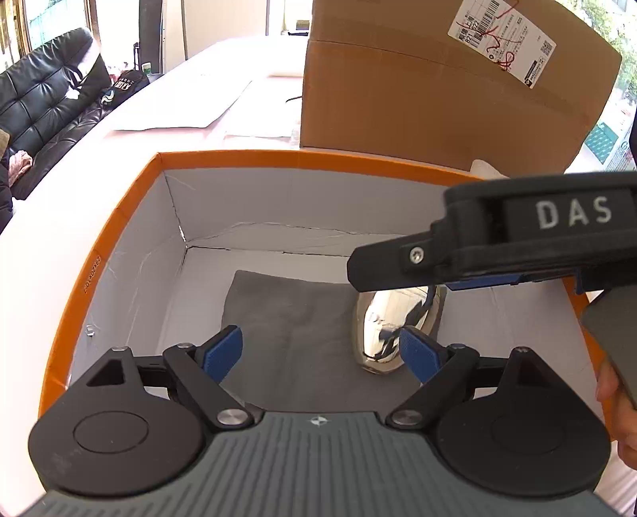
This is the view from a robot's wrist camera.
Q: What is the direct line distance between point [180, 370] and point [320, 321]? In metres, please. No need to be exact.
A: 0.14 m
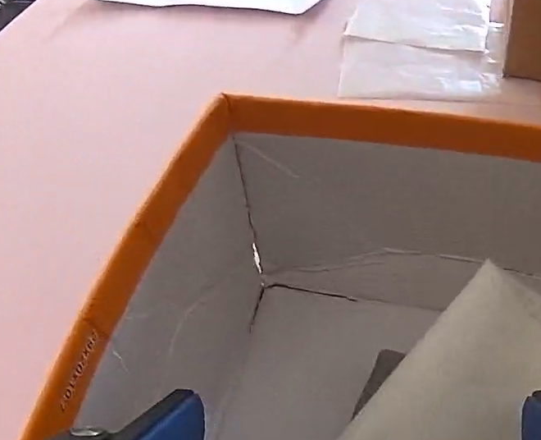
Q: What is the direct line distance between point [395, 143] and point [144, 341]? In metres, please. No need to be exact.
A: 0.10 m
